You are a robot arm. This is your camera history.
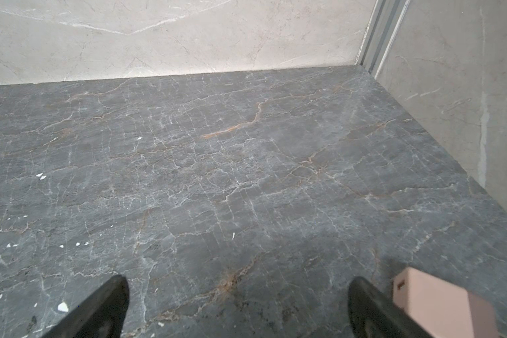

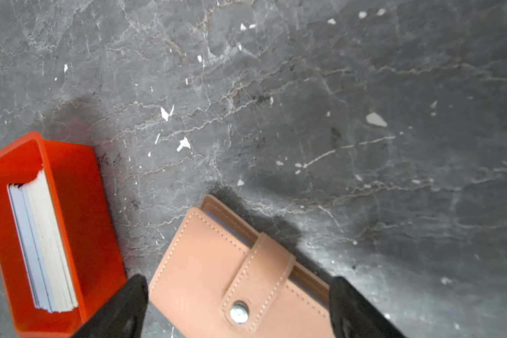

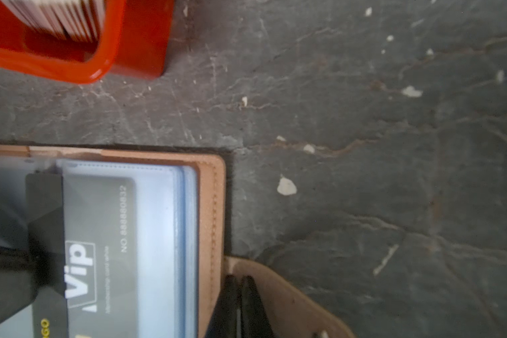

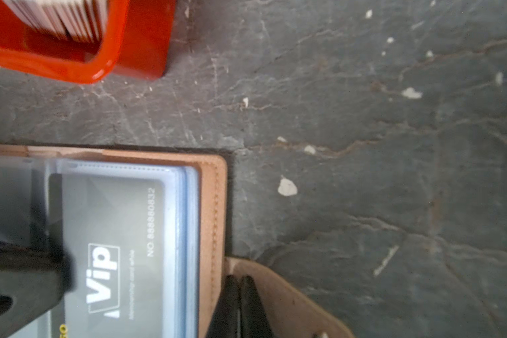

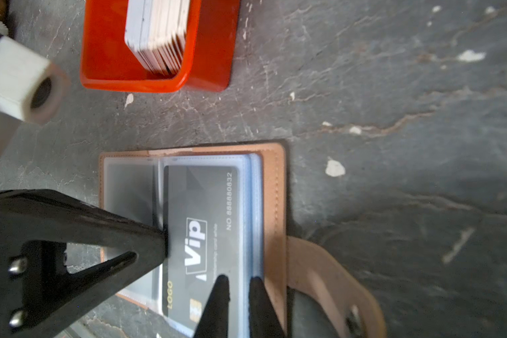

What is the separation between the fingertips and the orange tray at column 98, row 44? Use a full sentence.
Right now, the orange tray at column 98, row 44 is 15.2cm from the gripper tips.

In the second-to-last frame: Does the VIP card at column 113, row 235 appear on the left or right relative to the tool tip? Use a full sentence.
The side of the gripper that the VIP card at column 113, row 235 is on is the left.

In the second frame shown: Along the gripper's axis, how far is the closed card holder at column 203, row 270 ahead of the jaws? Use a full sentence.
The closed card holder at column 203, row 270 lies ahead of the gripper tips, along the gripper axis, by 2.5cm.

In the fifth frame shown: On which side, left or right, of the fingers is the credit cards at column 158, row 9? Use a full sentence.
With the gripper as reference, the credit cards at column 158, row 9 sit to the left.

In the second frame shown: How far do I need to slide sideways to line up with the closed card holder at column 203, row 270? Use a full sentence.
In the left-right direction, the closed card holder at column 203, row 270 is displaced from the claw by 1.9cm left.

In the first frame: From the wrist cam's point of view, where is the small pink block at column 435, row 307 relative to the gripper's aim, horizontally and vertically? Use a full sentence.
To line the gripper up with the small pink block at column 435, row 307, it should move 12.1cm right and 5.0cm down.

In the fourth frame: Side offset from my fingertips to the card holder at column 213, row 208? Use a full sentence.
Laterally, the card holder at column 213, row 208 lies away from the gripper tips by 1.0cm left.

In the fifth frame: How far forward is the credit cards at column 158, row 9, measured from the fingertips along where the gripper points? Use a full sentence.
The approach depth from the fingertips to the credit cards at column 158, row 9 is about 5.3cm.

